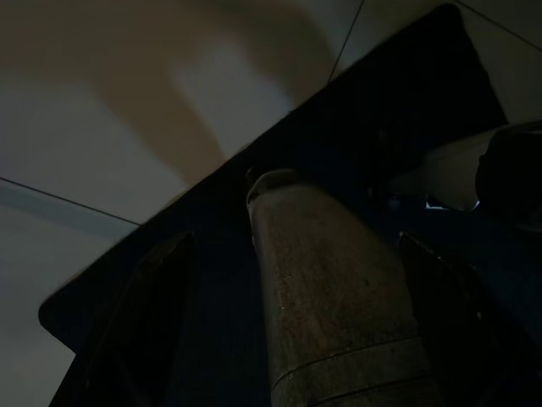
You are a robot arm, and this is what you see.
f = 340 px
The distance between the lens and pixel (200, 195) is 603 mm.
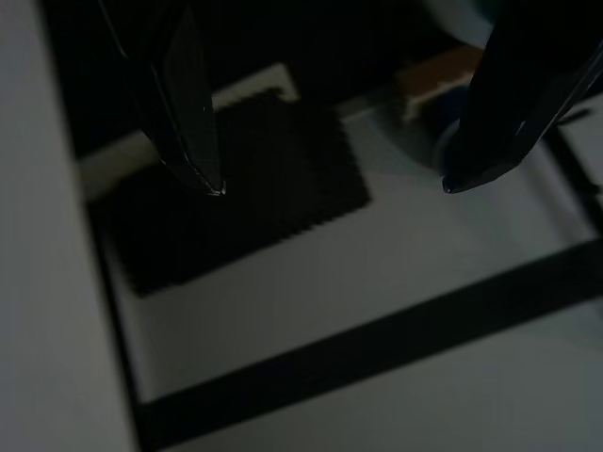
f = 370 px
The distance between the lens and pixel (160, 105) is 70 mm.
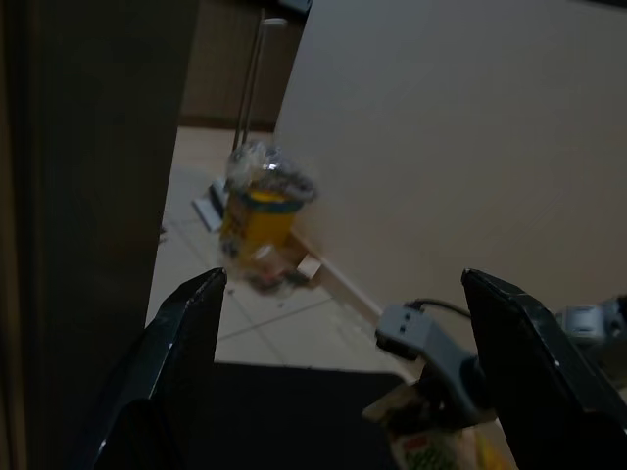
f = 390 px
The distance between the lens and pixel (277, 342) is 1075 mm.
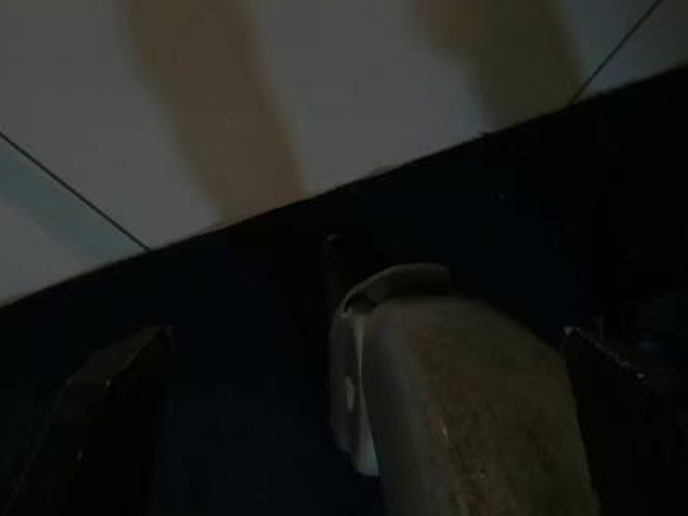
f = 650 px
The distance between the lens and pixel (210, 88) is 568 mm.
